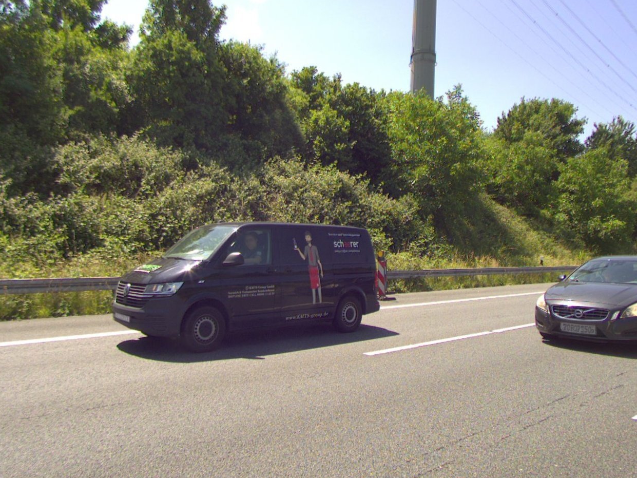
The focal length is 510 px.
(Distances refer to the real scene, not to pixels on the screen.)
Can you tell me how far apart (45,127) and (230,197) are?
736 centimetres

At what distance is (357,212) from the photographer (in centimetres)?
2376

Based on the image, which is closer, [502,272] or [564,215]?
[502,272]

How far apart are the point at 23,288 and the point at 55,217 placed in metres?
4.80

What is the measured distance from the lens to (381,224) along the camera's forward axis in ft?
80.4

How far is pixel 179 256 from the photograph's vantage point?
26.4 ft

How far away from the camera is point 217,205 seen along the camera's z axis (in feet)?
68.5

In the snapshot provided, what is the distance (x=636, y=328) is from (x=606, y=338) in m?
0.41

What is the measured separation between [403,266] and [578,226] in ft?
90.6

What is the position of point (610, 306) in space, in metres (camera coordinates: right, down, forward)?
(4.34, 0.97, 7.70)

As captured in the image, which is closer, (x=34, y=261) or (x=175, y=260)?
(x=175, y=260)

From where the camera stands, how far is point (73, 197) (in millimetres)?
16029

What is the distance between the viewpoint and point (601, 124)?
219 feet

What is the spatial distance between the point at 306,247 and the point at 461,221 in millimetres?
25516

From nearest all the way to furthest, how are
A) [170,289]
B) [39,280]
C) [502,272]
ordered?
[170,289] → [39,280] → [502,272]

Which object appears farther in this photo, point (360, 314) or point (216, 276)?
point (360, 314)

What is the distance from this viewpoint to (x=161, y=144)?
22612 millimetres

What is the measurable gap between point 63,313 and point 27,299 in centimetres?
82

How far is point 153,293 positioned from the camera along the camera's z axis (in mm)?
7211

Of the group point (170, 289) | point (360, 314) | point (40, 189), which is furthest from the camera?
point (40, 189)

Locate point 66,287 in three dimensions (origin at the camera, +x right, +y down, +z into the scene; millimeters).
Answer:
(-5763, 1072, 11433)

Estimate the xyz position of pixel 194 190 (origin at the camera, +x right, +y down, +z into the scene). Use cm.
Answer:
(-481, -179, 1957)

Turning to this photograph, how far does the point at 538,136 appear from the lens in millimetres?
40120
